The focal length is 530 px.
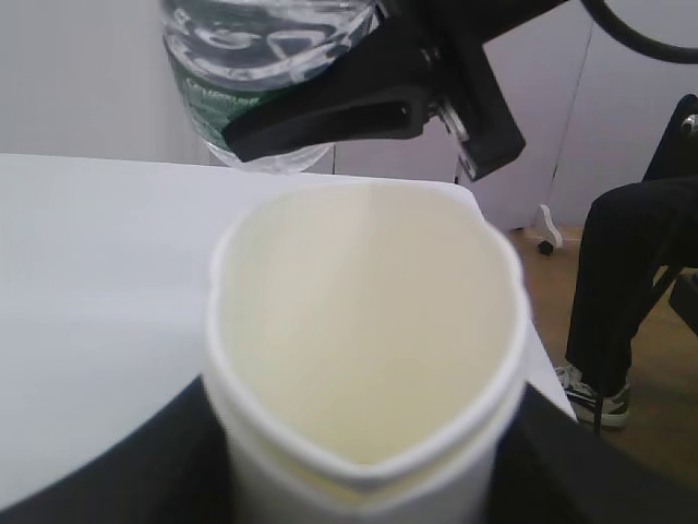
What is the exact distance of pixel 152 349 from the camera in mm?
292

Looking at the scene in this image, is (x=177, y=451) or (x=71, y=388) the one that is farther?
(x=71, y=388)

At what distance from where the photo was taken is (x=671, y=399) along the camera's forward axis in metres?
1.310

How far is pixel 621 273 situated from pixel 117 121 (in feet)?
3.245

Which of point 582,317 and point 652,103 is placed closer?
point 582,317

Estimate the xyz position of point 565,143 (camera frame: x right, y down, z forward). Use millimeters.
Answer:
(759, -353, 1895)

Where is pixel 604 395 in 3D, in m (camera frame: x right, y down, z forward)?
(0.567, 0.336, 1.201)

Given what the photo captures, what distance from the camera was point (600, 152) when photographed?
1.918 metres

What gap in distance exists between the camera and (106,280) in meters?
0.349

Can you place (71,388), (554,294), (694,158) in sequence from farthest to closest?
1. (554,294)
2. (694,158)
3. (71,388)

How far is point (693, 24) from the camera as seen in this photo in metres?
1.693

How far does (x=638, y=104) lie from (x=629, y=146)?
15.0 cm

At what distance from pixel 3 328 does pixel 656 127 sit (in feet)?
6.782

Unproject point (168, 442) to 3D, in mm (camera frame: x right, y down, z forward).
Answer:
(-25, 27, 75)

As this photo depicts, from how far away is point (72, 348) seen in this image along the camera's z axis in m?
0.290

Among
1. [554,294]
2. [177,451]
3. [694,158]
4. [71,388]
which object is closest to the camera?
[177,451]

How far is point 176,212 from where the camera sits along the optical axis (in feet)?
1.439

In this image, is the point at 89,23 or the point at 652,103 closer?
the point at 89,23

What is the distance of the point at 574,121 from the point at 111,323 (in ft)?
6.097

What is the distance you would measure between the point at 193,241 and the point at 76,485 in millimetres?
343

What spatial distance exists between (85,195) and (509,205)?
1.743m

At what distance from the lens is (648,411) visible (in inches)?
50.14

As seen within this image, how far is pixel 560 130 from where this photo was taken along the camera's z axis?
1870 millimetres
